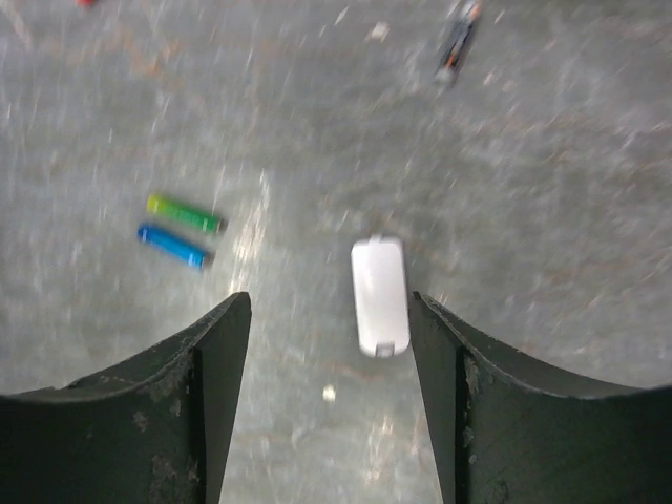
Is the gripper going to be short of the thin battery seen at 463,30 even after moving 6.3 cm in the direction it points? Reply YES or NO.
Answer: YES.
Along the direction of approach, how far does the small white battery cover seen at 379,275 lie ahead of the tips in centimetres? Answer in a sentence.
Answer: Depth-wise, along the approach, the small white battery cover lies in front of the fingers by 5.2 cm.
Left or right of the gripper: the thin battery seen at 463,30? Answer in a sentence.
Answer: To center on the thin battery seen at 463,30, the arm must translate right.
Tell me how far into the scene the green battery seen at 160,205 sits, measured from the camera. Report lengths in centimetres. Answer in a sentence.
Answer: The green battery seen at 160,205 lies at roughly 23.1 cm from the camera.
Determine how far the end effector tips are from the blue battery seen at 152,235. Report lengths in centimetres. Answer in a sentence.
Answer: Right now, the blue battery seen at 152,235 is 13.3 cm from the gripper tips.
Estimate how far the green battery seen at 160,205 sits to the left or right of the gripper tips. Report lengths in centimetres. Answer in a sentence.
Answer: Taken left-right from the claw, the green battery seen at 160,205 is located 9.5 cm to the left.
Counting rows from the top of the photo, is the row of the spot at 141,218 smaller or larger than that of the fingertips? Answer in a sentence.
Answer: The row number is smaller for the spot at 141,218.
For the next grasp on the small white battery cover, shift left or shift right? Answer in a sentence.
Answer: The small white battery cover is positioned to the gripper's right.
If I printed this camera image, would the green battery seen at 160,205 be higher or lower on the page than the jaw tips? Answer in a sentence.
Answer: The green battery seen at 160,205 is higher in the camera image.
